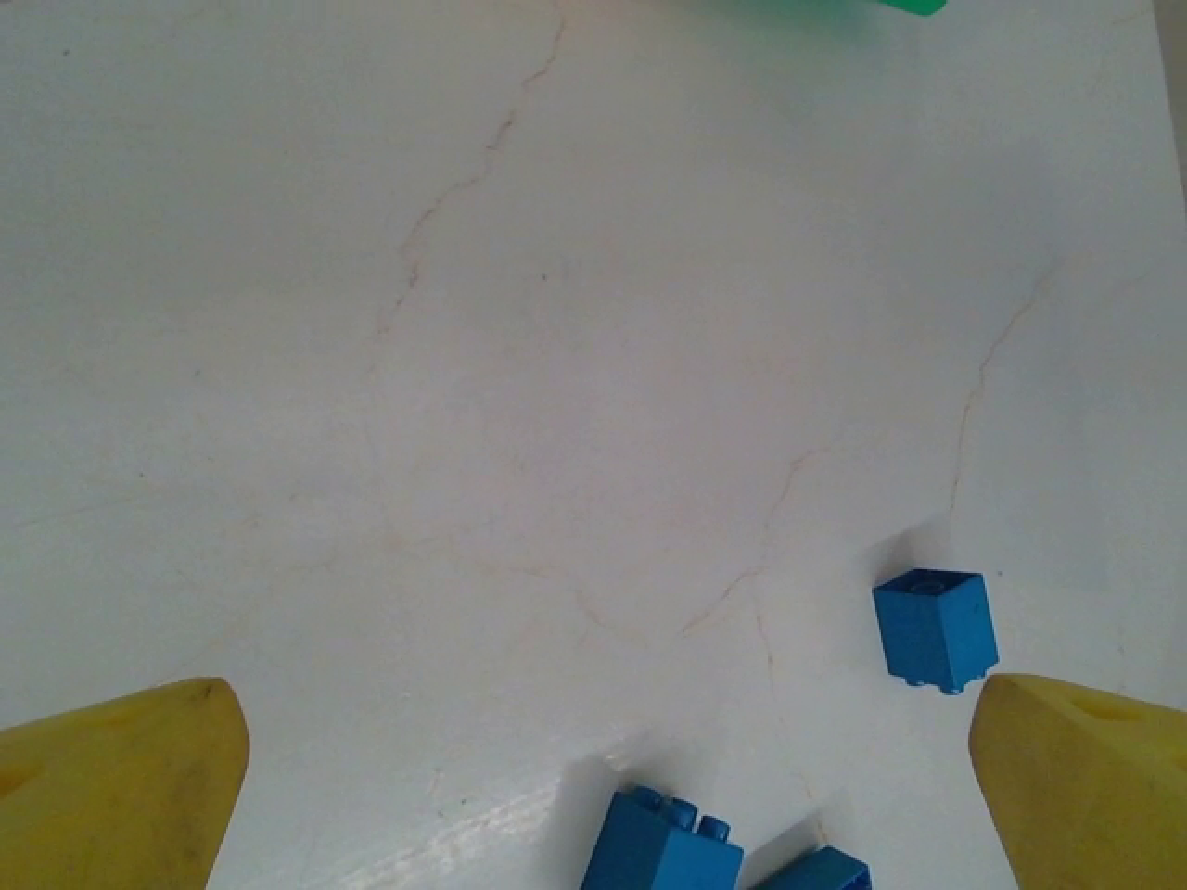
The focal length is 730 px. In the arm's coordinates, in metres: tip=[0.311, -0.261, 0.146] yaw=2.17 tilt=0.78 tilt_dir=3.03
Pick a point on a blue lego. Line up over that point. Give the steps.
Blue lego: at (933, 612)
Spot straight below the gripper: (357, 618)
Offset right in the picture ≈ 0.215 m
Offset up in the picture ≈ -0.011 m
Picture right, in the arm's axes = (cos(yaw), sin(yaw)) = (cos(2.17), sin(2.17)) = (-0.564, 0.826)
Picture up, in the arm's axes = (-sin(yaw), cos(yaw)) = (-0.826, -0.564)
Move = offset right × picture right + offset up × picture up = 0.215 × (-0.564, 0.826) + (-0.011) × (-0.826, -0.564) = (-0.112, 0.184) m
Goal = tip + move = (0.311, -0.261) + (-0.112, 0.184) = (0.199, -0.077) m
Length of the move = √((-0.112)² + 0.184²) = 0.215 m
Lined up to begin with (within 0.02 m)? 0.215 ≥ 0.02, so no
